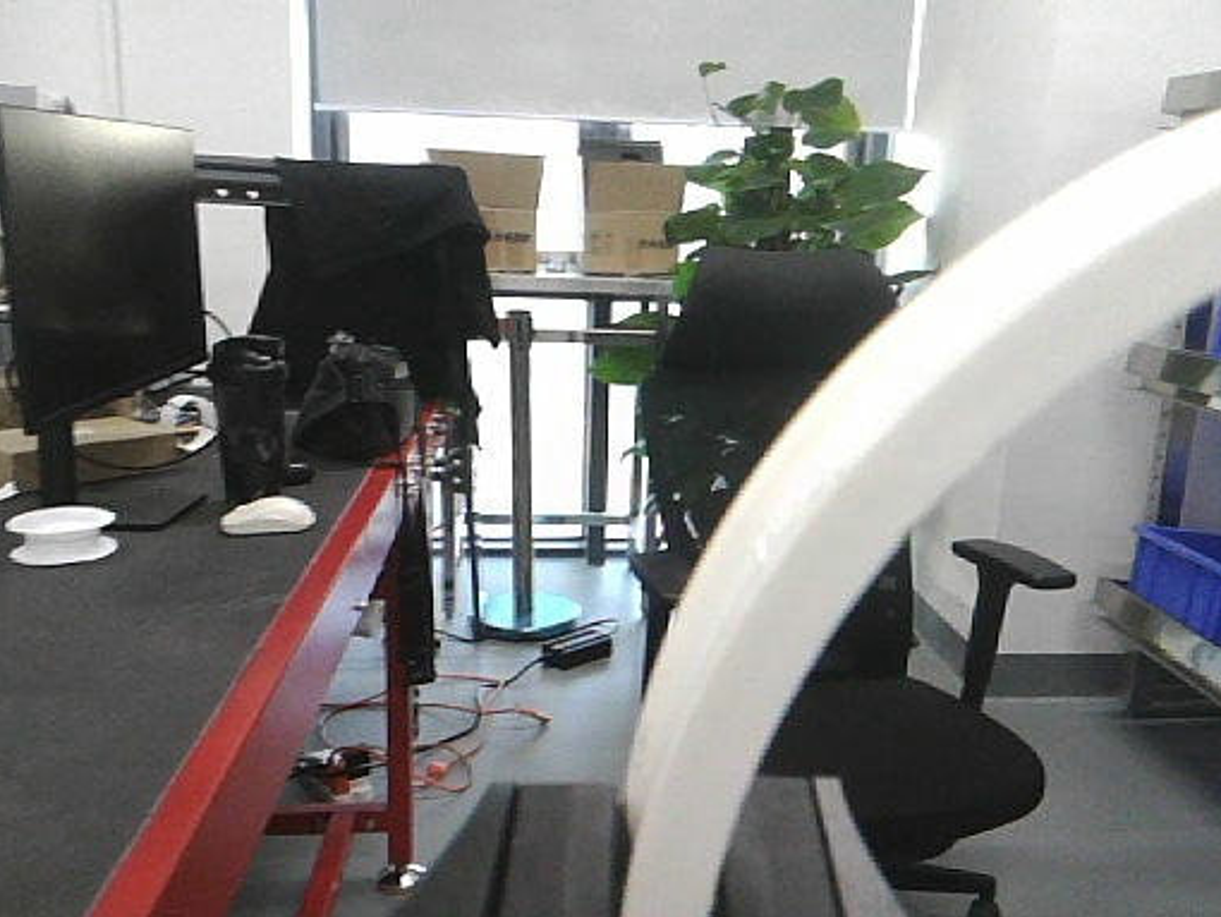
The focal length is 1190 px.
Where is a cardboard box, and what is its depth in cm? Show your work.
Location: (628, 197)
Edges: (634, 164), (634, 274)
Apparent size = 274 − 164 = 110 px
Actual size ≈ 26.4 cm
Depth = focal length × actual size ÷ apparent size = 1190 × 26.4 ÷ 110 = 285.6 cm
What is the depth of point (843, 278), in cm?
189.9
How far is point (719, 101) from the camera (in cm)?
327.6
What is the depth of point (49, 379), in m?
1.231
